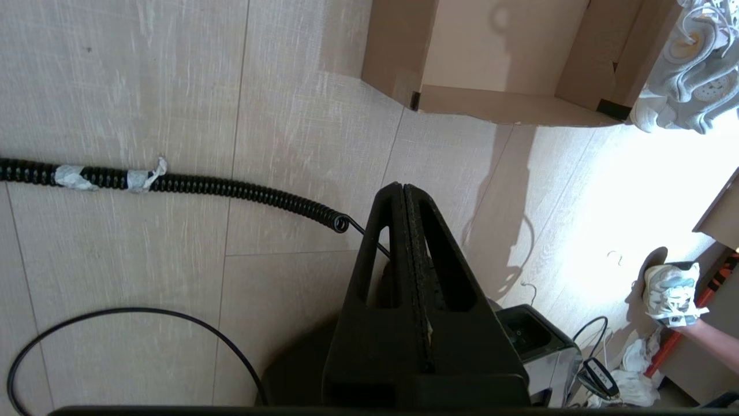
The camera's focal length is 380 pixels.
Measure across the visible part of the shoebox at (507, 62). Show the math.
True size ≈ 34.8 cm
Opposite edges: (364, 62), (653, 62)
Apparent size = 653 − 364 = 289 px
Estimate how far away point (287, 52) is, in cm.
40.6
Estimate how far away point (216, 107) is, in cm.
40.6
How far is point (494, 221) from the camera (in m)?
0.69
